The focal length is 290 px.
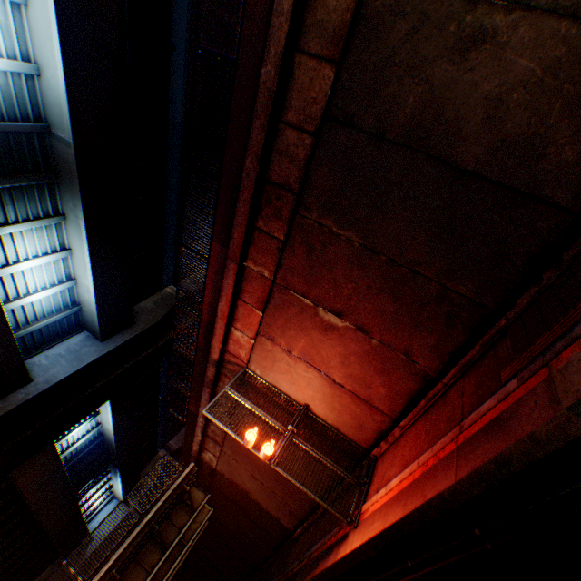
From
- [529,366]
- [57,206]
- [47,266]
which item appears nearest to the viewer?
[529,366]

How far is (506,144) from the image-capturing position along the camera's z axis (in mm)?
4551

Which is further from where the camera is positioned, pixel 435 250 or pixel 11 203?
pixel 11 203

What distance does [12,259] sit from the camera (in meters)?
11.9

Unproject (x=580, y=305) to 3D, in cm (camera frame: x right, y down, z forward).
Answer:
(381, 20, 382)

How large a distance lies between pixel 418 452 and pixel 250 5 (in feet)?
31.4

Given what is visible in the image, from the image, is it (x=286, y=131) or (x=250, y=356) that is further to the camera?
(x=250, y=356)

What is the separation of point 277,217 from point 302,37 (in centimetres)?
334

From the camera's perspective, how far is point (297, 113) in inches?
228

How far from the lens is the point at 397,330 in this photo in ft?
22.2

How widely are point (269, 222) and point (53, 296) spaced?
1312 cm

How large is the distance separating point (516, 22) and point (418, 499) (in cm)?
743

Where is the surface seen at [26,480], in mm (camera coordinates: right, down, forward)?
(-15121, 10905, 16656)

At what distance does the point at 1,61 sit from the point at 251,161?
8991 mm

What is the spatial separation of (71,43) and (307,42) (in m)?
8.53

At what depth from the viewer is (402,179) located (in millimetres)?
5445

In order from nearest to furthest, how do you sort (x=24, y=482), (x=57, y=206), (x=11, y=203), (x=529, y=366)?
(x=529, y=366) → (x=11, y=203) → (x=57, y=206) → (x=24, y=482)

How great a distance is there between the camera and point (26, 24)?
8953 mm

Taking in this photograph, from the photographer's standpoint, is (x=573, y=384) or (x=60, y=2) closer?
(x=573, y=384)

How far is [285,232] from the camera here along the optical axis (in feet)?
23.2

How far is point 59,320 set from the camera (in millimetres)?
15203

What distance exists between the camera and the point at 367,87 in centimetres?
510

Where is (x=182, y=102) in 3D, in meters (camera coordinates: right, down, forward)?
(-6.05, -10.60, 16.34)
